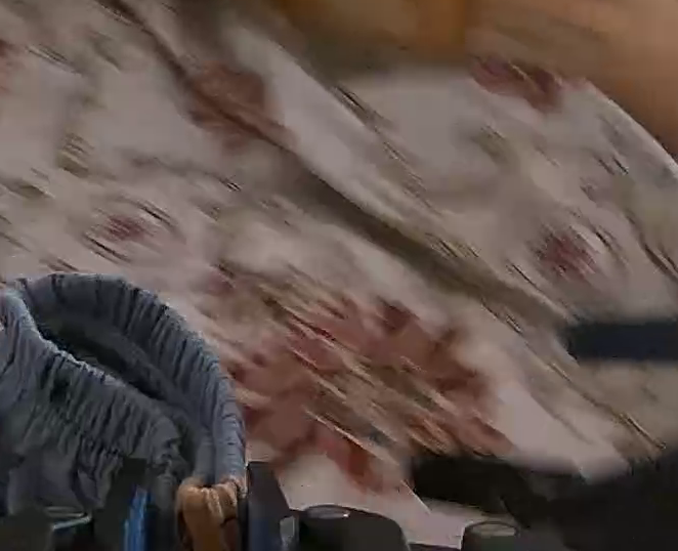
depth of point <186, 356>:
15.5 cm
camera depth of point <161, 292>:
40.5 cm
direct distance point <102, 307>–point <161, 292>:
24.4 cm
